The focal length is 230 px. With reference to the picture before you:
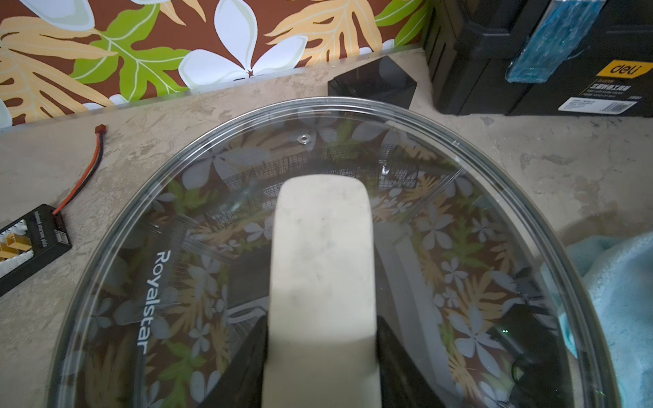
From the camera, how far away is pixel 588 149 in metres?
0.300

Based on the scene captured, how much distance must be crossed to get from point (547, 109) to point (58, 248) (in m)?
0.639

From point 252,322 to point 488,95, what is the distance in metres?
0.369

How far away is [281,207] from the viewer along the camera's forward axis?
0.097m

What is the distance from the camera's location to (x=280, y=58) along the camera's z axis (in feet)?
1.369

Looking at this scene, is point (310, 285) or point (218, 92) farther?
point (218, 92)

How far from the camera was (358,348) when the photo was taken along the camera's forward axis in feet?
0.259

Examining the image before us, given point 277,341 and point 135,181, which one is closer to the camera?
point 277,341

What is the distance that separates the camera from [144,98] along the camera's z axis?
41.8cm

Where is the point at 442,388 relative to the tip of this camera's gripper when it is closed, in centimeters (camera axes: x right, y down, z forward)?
(8.1, 7.0, 6.1)

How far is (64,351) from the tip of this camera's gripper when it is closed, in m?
0.151

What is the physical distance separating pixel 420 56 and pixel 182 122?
1.348 feet

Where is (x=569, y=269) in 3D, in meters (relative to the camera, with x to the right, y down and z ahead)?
(0.148, 0.039, 0.138)

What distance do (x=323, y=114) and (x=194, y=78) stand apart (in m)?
0.338

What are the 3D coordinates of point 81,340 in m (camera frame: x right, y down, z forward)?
(-0.141, 0.076, 0.132)

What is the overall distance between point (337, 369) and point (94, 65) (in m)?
0.528

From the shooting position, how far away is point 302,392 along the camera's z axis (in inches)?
2.97

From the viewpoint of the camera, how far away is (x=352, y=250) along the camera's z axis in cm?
9.0

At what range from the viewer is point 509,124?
12.77 inches

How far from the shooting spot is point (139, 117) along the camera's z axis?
36.8 cm

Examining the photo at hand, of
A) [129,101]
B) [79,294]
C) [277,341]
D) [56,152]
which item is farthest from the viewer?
[129,101]

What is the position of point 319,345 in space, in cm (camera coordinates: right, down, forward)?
(-0.2, 4.7, 7.9)

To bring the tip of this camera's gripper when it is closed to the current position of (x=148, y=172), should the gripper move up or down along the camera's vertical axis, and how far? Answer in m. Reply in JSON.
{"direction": "up", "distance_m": 0.086}

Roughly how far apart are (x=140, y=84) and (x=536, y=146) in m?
0.625

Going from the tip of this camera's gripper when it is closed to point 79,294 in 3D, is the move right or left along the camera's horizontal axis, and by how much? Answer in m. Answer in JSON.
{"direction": "left", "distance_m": 0.151}

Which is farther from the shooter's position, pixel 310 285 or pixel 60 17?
pixel 60 17

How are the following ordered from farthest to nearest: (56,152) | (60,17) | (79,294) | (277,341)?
(56,152) → (60,17) → (79,294) → (277,341)
